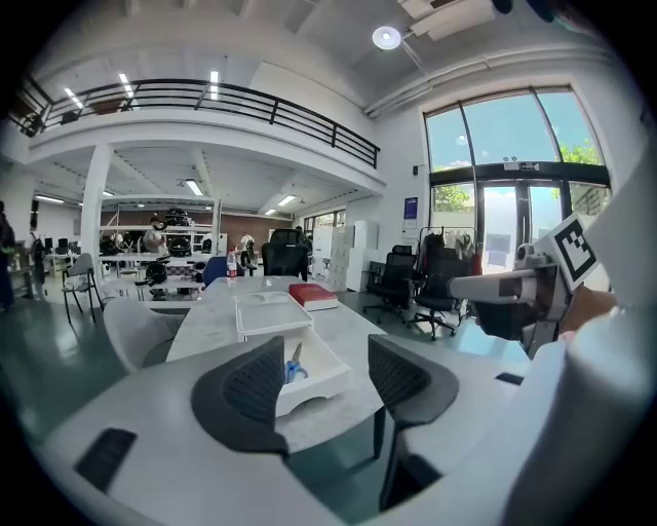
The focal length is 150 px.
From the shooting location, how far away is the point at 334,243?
4430 mm

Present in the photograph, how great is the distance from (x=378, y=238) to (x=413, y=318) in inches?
80.36

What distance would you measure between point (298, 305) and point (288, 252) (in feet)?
3.60

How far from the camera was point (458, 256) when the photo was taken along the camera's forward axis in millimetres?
2006

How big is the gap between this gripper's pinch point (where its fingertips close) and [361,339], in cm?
42.1

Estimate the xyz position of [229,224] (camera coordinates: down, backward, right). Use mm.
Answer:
(-1309, -4642, -3336)

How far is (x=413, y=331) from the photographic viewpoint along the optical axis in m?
1.84

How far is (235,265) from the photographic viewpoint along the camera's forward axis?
0.94 m

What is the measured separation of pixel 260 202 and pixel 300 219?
5.143ft

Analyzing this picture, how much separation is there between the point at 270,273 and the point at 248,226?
4299 millimetres

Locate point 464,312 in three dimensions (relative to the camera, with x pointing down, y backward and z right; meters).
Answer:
(0.789, -1.948, 2.161)

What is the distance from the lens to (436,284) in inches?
81.02

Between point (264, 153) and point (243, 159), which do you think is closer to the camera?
point (264, 153)

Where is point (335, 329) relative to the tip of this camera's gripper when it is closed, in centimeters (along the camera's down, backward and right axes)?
(18.2, -41.8, 1.5)

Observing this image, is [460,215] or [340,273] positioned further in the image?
[340,273]

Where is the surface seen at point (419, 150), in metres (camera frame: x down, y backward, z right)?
(-2.398, -2.596, 1.924)

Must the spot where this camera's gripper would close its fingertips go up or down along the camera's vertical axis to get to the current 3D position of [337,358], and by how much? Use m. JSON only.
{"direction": "down", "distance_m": 0.140}

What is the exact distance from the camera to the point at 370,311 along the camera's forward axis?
241.3 centimetres

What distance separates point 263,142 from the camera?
1.88m

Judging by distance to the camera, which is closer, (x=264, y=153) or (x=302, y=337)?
(x=302, y=337)

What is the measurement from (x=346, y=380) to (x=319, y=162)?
2.94 metres

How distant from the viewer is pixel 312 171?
2.53 metres

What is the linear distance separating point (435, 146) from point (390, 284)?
3.23m

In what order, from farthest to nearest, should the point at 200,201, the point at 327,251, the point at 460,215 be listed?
1. the point at 327,251
2. the point at 460,215
3. the point at 200,201

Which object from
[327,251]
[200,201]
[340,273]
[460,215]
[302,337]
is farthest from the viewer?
[327,251]

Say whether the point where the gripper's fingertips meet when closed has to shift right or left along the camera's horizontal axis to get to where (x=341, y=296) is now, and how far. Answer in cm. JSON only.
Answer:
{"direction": "right", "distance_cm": 26.1}

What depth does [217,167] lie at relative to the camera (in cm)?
266.3
